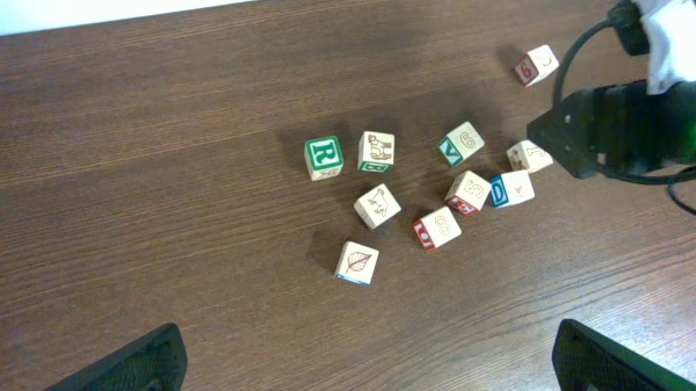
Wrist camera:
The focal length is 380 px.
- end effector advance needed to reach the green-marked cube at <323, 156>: 26.3 centimetres
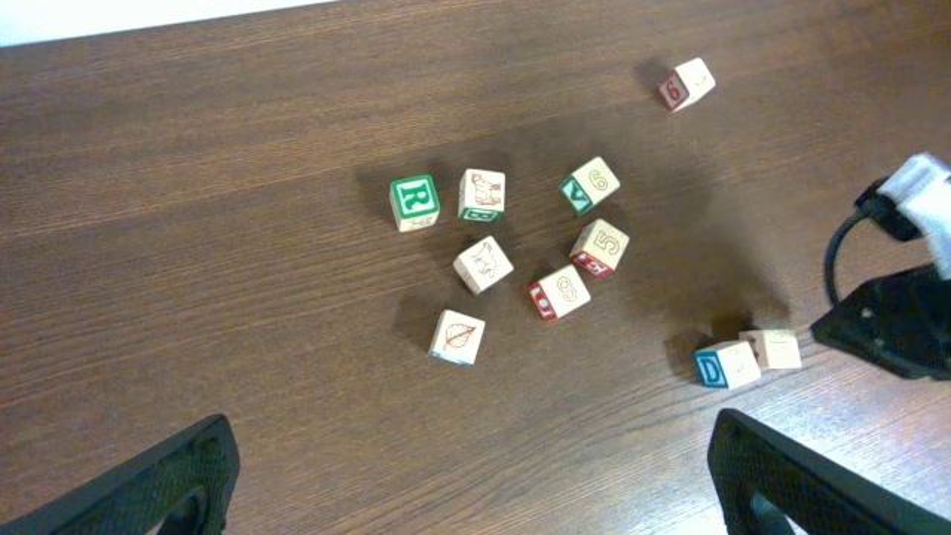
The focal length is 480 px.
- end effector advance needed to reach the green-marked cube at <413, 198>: 26.4 centimetres
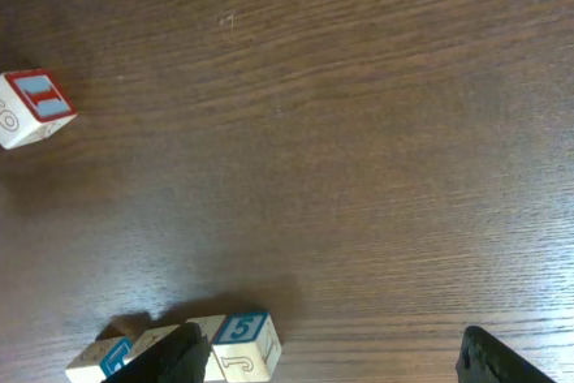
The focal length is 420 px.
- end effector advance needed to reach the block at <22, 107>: 14.4 centimetres
